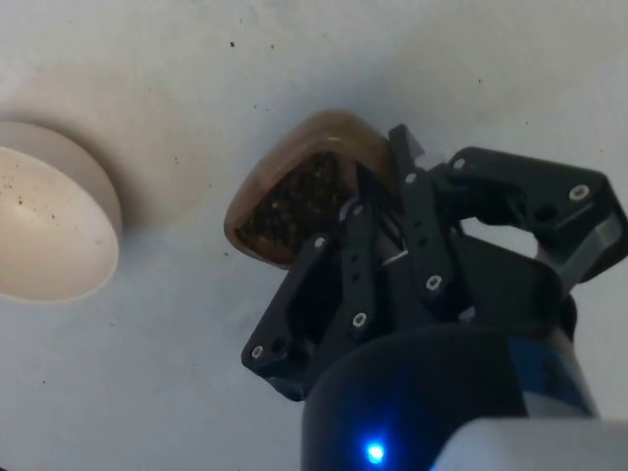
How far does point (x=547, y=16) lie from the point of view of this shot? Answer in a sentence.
Its depth is about 11.4 inches.
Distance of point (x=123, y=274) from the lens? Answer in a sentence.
I'd say 17.0 inches.
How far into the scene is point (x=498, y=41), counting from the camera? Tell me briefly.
11.8 inches from the camera.
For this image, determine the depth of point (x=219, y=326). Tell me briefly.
About 18.3 inches.
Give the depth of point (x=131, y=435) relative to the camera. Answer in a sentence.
That's 23.1 inches.
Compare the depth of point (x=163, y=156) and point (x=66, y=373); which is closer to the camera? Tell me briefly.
Point (x=163, y=156), I think.
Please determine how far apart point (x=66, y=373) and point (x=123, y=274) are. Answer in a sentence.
It comes to 5.8 inches.
